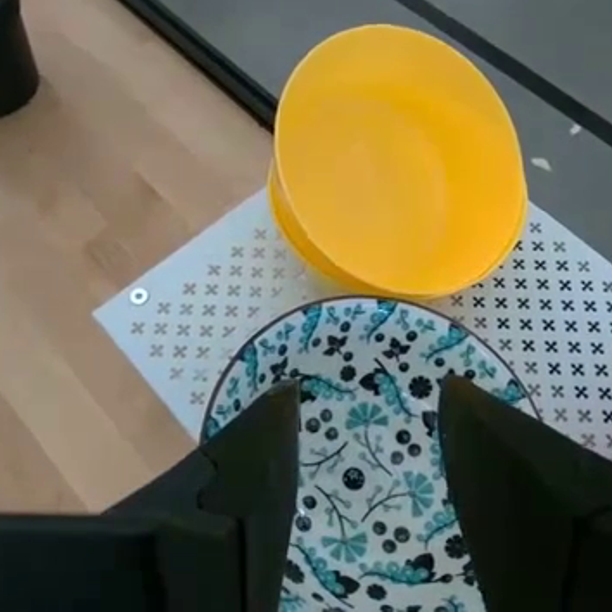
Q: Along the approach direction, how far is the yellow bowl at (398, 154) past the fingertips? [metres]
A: approx. 0.20 m
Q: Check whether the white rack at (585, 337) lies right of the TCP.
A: yes
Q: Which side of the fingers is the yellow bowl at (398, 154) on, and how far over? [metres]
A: 0.03 m to the right
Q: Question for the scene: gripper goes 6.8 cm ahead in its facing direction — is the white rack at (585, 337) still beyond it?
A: yes
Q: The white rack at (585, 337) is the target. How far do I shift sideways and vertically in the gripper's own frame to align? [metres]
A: 0.12 m to the right, then 0.06 m down
